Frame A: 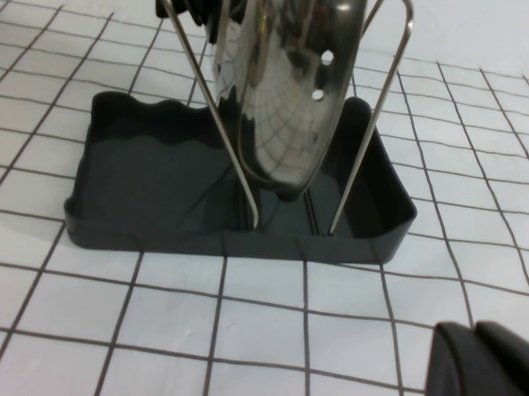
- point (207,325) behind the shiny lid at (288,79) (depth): 0.072 m
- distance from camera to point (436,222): 0.397 m
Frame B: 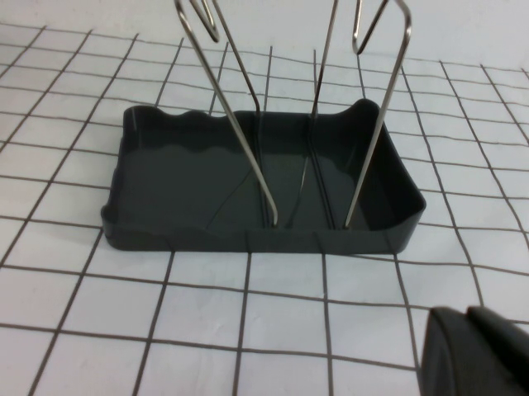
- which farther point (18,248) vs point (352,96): point (352,96)
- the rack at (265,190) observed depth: 0.302 m
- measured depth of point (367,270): 0.337 m
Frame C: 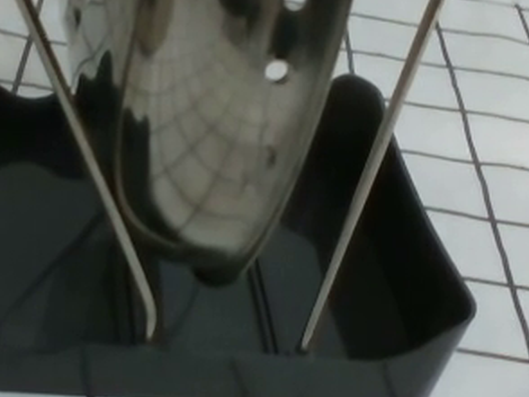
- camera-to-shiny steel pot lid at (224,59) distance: 0.224 m
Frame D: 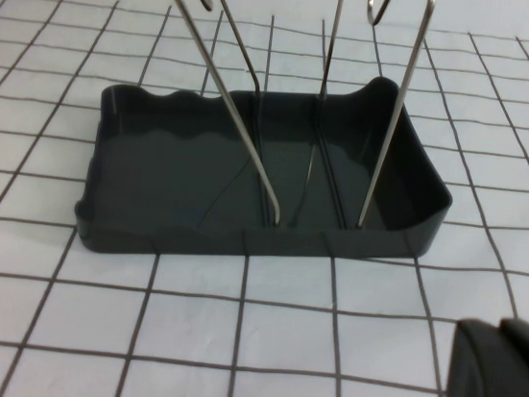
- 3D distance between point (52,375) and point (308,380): 0.120 m
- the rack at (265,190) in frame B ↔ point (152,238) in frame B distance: 0.078 m
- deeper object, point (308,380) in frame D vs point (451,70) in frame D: point (451,70) in frame D
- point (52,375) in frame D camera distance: 0.269 m
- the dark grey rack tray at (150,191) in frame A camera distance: 0.367 m
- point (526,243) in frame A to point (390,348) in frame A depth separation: 0.090 m
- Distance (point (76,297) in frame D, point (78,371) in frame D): 0.043 m
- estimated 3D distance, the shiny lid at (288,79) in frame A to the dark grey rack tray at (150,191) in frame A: 0.173 m
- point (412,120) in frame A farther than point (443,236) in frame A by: 0.110 m
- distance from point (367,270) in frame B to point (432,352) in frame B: 0.230 m
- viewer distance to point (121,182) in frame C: 0.260 m
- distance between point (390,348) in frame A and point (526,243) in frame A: 0.157 m
